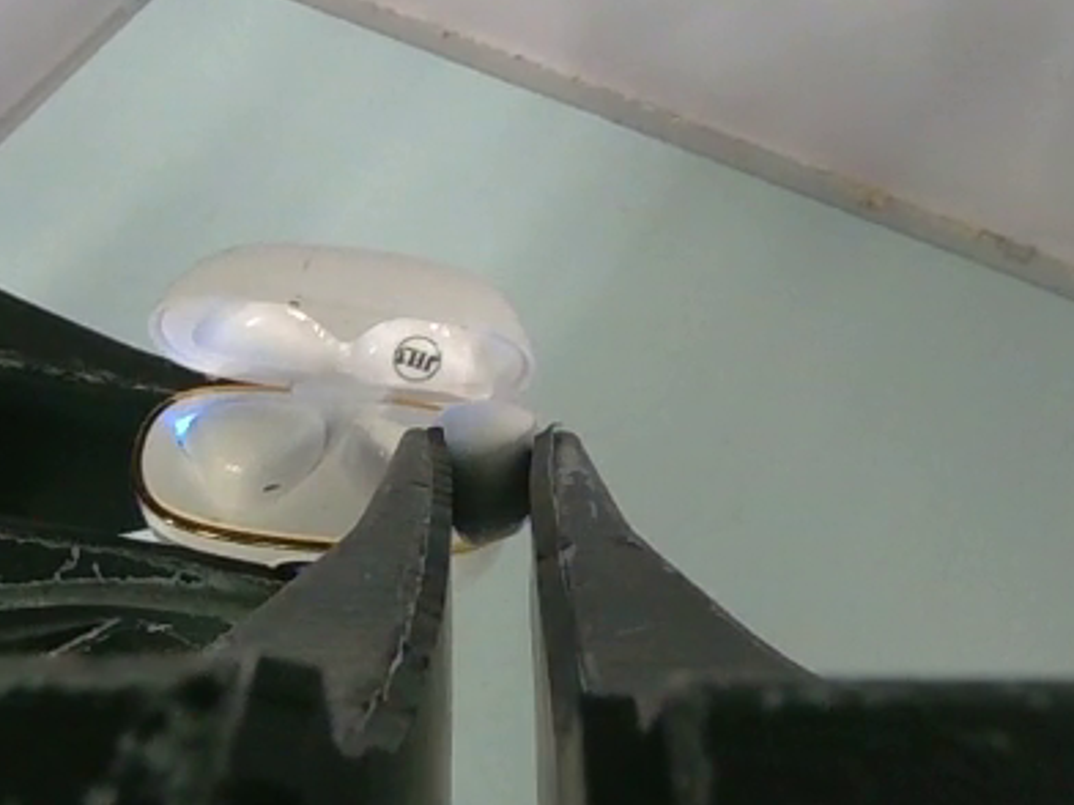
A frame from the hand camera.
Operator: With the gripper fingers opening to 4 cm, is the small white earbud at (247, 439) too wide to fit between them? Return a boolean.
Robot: false
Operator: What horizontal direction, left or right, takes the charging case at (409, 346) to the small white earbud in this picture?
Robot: left
